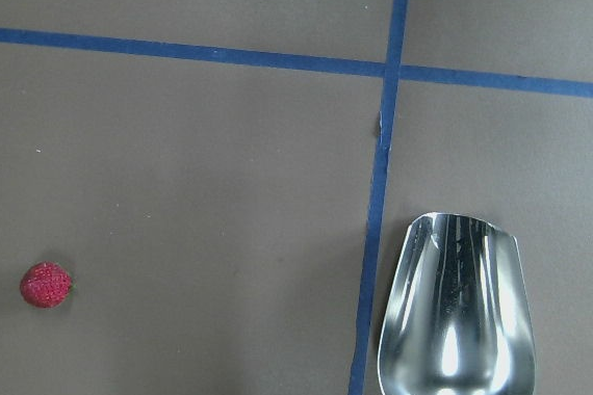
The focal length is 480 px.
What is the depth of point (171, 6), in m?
0.33
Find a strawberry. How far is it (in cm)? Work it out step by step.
Pixel: (47, 285)
Edges: (32, 305), (59, 265)
Size in pixels = sqrt((59 - 32)^2 + (305 - 265)^2) = 48 px
Physical size ≈ 3.1 cm
Distance = focal length * physical size / size in pixels = 480 * 3.1 / 48 = 31.0 cm
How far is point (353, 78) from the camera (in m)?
0.33
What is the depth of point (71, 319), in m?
0.34
